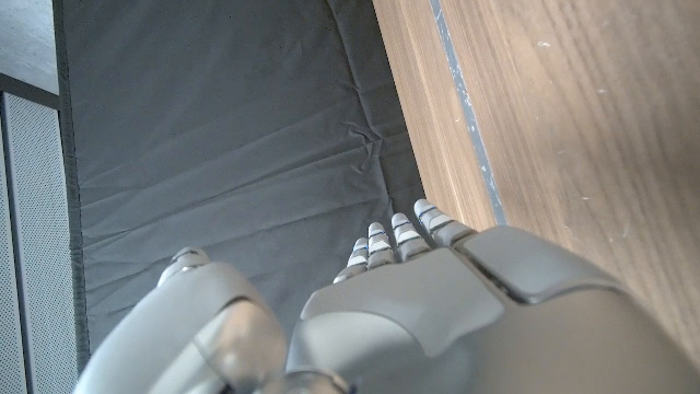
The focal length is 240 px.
How far is it from the spot at pixel (629, 259) over to the spot at pixel (583, 90)?
(A) 8.1 cm
(B) 4.3 cm
=> (A) 8.1 cm
Give an estimate of the distance between the spot at pixel (423, 102) and the spot at pixel (479, 91).
(A) 8.6 cm
(B) 2.3 cm
(C) 16.5 cm
(D) 4.4 cm
=> (C) 16.5 cm
Going by depth from the camera, is the spot at pixel (421, 154) the nearer one relative to the spot at pixel (238, 147)?
(A) No
(B) Yes
=> (B) Yes
I'd like to know how much farther the spot at pixel (423, 102) is than the spot at pixel (479, 91) from where the camera is.
(A) 15.7 cm
(B) 29.8 cm
(C) 56.5 cm
(D) 107.2 cm
=> (A) 15.7 cm
